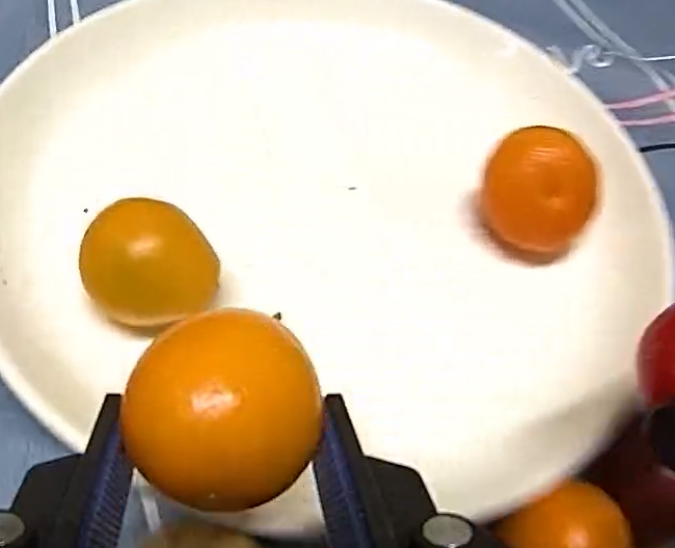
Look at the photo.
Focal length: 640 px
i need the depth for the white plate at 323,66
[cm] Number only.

28.4

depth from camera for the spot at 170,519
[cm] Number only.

16.2

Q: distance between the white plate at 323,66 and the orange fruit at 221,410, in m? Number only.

0.220

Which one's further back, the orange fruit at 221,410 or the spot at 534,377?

spot at 534,377

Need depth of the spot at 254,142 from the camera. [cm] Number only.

25.1

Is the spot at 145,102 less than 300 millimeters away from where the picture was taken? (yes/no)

yes

